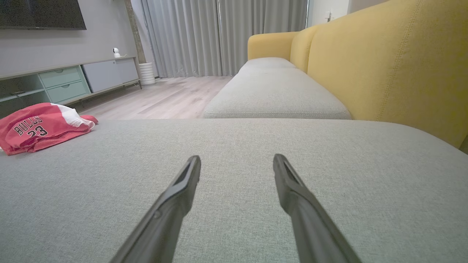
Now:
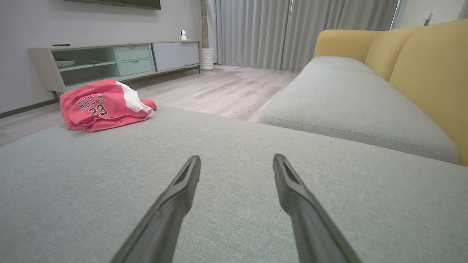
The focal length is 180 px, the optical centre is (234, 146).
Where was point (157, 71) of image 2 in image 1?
[93, 92]
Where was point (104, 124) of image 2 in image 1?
[46, 142]
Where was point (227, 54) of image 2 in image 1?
[168, 66]
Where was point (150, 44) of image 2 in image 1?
[79, 65]
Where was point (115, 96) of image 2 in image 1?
[53, 116]
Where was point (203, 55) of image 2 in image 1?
[142, 70]
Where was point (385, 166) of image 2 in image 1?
[285, 127]
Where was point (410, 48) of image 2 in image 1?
[315, 43]
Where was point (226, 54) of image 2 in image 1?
[167, 67]
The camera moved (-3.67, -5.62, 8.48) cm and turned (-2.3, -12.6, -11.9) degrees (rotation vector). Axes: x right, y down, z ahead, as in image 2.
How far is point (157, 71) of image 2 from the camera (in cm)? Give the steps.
Same point in image 1: (93, 92)
Lens distortion: small
With the camera's turn undone = (93, 92) rotated by (2.3, 12.6, 11.9) degrees = (159, 70)
Shift in x = 159 − 157 = 2 px, too small to triangulate
Depth ≈ 230.0 cm
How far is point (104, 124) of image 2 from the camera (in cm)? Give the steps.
Same point in image 1: (46, 142)
Lens distortion: too large to triangulate
Depth ≈ 38.3 cm
